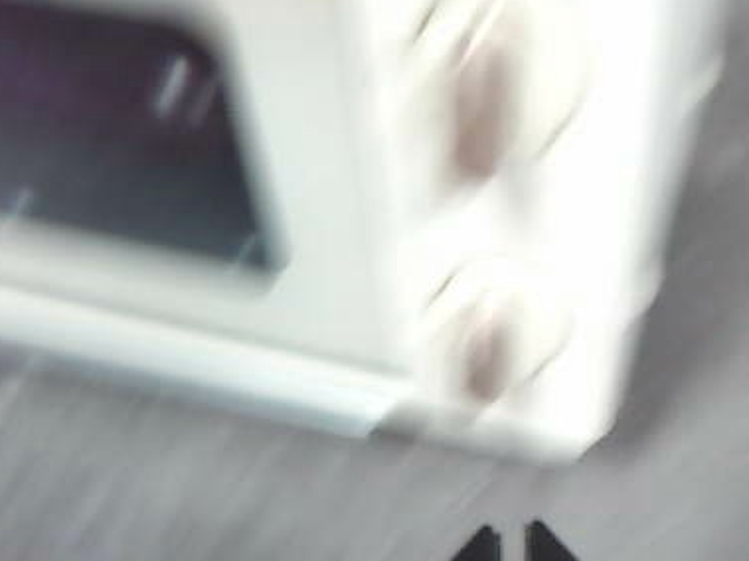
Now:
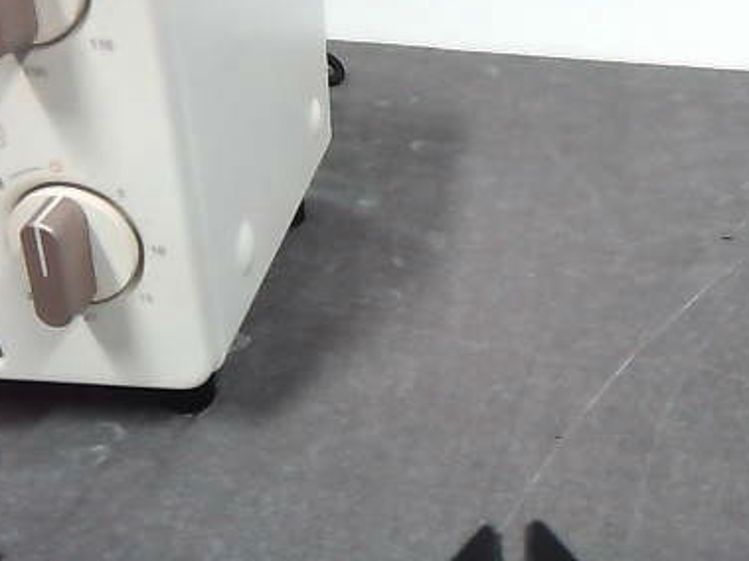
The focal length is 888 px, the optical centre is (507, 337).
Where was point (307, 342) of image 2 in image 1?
[675, 353]
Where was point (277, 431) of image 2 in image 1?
[653, 471]
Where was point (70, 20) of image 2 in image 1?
[548, 128]
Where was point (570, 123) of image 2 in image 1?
out of view
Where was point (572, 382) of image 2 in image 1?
out of view
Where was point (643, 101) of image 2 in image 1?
out of view
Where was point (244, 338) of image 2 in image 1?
hidden
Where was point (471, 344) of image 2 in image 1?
out of view
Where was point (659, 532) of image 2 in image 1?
out of view
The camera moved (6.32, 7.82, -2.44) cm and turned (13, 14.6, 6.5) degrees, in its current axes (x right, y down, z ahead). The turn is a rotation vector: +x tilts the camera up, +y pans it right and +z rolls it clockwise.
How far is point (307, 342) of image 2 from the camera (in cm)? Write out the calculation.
Match in image 1: (675, 353)
Lens distortion: small
With the camera's turn undone = (675, 353) rotated by (-13, -14.6, -6.5) degrees = (460, 551)
Parallax in y = 551 - 342 = 209 px
Pixels from centre = 551 - 337 = 214 px
Depth = (focal length * move down - pixels from centre * move ahead) / parallax = (888 * 7.82 - 214 * (-2.44)) / 209 = (6944.16 - (-522.16)) / 209 = 7466.32 / 209 = 35.7 cm
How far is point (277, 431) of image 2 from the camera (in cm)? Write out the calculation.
Match in image 1: (653, 471)
Lens distortion: small
With the camera's turn undone = (653, 471) rotated by (-13, -14.6, -6.5) degrees = (454, 680)
Parallax in y = 680 - 431 = 249 px
Pixels from centre = 680 - 337 = 343 px
Depth = (focal length * move down - pixels from centre * move ahead) / parallax = (888 * 7.82 - 343 * (-2.44)) / 249 = (6944.16 - (-836.92)) / 249 = 7781.08 / 249 = 31.2 cm
